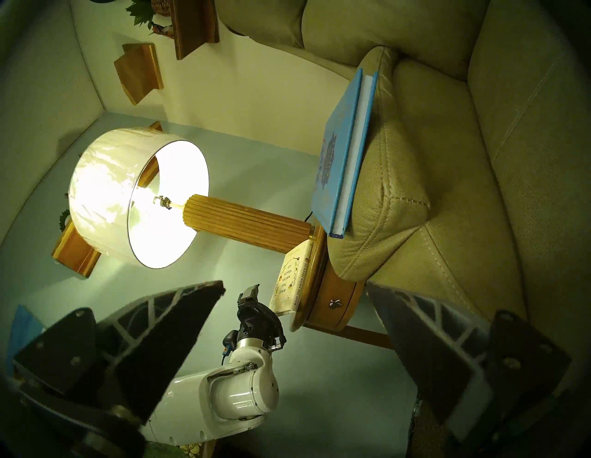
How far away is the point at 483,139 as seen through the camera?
25.8 centimetres

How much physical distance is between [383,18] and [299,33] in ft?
0.749

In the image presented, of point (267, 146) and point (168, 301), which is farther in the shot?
point (267, 146)

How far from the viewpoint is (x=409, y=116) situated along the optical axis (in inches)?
10.21

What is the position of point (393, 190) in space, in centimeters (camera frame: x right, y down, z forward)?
(8.0, -2.7, 17.3)

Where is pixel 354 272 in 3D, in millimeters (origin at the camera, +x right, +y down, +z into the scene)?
(75, 57, 266)

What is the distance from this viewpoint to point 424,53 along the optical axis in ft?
1.209

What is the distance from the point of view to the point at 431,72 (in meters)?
0.375

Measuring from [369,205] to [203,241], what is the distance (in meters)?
1.027

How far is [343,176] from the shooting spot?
0.212 meters

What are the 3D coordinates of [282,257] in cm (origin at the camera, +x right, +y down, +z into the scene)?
(-4.7, 15.6, 108.5)

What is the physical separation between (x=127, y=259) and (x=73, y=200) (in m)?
0.236

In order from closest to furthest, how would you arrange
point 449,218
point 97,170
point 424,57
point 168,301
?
point 168,301 → point 449,218 → point 424,57 → point 97,170

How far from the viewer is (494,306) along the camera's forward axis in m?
0.142

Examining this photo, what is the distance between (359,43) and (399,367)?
1.145 m

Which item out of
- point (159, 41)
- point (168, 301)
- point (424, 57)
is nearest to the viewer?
point (168, 301)

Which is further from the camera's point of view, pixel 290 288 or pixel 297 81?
pixel 297 81

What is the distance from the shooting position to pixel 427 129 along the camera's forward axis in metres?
0.248

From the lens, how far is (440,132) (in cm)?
24.9

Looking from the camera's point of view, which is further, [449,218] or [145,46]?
[145,46]

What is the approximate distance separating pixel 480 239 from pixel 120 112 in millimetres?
2255

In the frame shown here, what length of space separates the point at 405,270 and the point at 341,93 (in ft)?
3.702

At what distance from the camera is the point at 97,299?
2.894 feet
